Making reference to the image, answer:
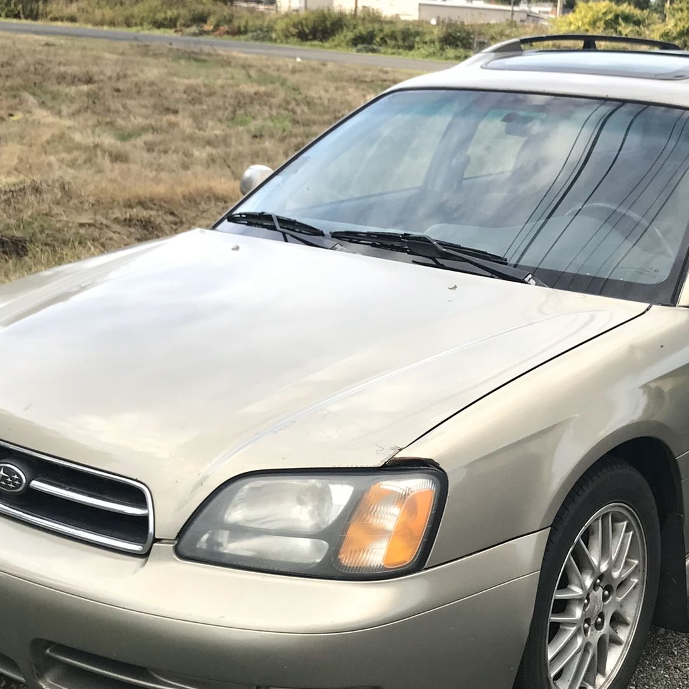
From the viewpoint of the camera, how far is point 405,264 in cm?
347

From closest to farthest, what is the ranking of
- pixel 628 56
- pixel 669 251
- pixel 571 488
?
pixel 571 488 → pixel 669 251 → pixel 628 56

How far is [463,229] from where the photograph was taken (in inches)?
142

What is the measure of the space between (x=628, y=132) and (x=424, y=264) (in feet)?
2.69

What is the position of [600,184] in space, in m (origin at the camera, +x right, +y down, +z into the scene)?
(0.77, -0.48, 3.59)

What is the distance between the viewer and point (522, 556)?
2.61m

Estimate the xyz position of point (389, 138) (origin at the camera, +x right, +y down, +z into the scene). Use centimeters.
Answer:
(16, -72, 421)

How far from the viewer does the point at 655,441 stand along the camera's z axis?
3124 millimetres

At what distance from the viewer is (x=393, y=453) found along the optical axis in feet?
8.11

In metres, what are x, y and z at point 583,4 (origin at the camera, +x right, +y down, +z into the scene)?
(7.77, -11.09, 38.86)

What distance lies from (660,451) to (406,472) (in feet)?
3.21

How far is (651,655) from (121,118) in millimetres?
11388

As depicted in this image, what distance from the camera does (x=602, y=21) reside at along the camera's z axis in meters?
37.1

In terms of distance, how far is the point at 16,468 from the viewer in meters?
2.61

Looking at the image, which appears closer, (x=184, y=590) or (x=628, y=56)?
(x=184, y=590)

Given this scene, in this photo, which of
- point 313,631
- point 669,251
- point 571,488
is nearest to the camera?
point 313,631

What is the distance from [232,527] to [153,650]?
0.27 meters

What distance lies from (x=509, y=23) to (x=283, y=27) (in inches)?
401

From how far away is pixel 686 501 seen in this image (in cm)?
325

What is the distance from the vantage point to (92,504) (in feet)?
8.28

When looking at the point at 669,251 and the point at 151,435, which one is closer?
the point at 151,435

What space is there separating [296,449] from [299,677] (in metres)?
0.45

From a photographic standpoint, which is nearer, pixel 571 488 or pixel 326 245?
pixel 571 488
